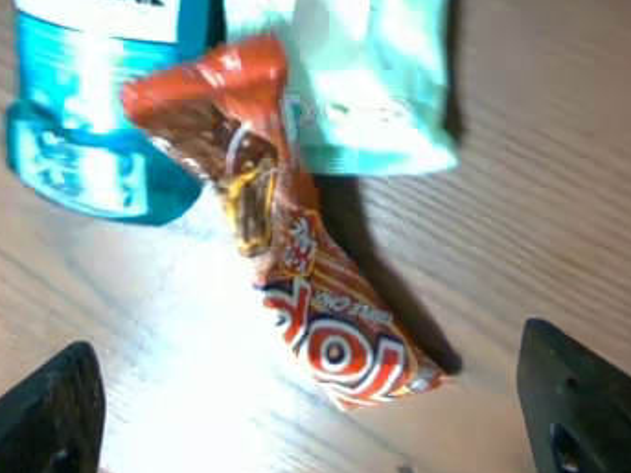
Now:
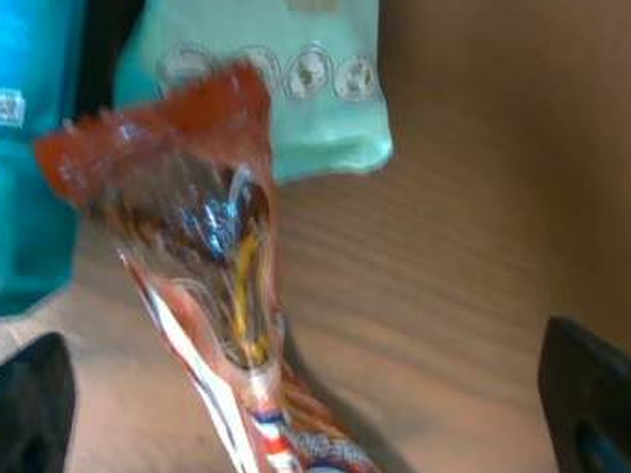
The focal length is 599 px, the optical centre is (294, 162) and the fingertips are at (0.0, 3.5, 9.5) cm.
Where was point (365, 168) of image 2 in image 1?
[419, 173]
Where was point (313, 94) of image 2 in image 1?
[350, 120]
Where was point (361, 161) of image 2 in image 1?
[417, 170]
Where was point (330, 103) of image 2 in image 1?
[366, 129]
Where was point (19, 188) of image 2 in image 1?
[146, 164]
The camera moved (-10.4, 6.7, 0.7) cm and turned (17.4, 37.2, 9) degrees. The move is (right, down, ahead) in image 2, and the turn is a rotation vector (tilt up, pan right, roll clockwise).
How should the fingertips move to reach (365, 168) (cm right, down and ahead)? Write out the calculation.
Match in image 1: (419, 173)
Lens distortion: small
Without the rotation = (419, 173) rotated by (-17.4, -37.2, -9) degrees = (20, 389)
Disparity in x = 20 - 365 = -345 px
Pixels from centre = 20 - 294 = -274 px
Depth = (focal length * move right - pixels from centre * move ahead) / disparity = (599 * (-10.4) - (-274) * 0.7) / (-345) = (-6229.6 - (-191.8)) / (-345) = -6037.8 / (-345) = 17.5 cm
Right of the camera = (x - centre x) * depth / focal length = (365 - 294) * 17.5 / 599 = 2.1 cm
Down from the camera = (y - centre y) * depth / focal length = (168 - 162) * 17.5 / 599 = 0.2 cm
Offset = (right, down, depth) - fingertips = (2.1, 0.2, 17.5) - (0.0, 3.5, 9.5) = (2.1, -3.3, 8.0) cm
If I closed now, would that point be between the fingertips? no
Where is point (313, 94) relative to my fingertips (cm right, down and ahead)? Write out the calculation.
Match in image 1: (350, 120)
Lens distortion: small
Without the rotation = (350, 120) rotated by (-17.4, -37.2, -9) degrees = (-77, 347)
Disparity in x = -77 - 313 = -390 px
Pixels from centre = -77 - 294 = -371 px
Depth = (focal length * move right - pixels from centre * move ahead) / disparity = (599 * (-10.4) - (-371) * 0.7) / (-390) = (-6229.6 - (-259.7)) / (-390) = -5969.9 / (-390) = 15.3 cm
Right of the camera = (x - centre x) * depth / focal length = (313 - 294) * 15.3 / 599 = 0.5 cm
Down from the camera = (y - centre y) * depth / focal length = (94 - 162) * 15.3 / 599 = -1.7 cm
Offset = (right, down, depth) - fingertips = (0.5, -1.7, 15.3) - (0.0, 3.5, 9.5) = (0.5, -5.2, 5.8) cm
If I closed now, would that point be between the fingertips? no
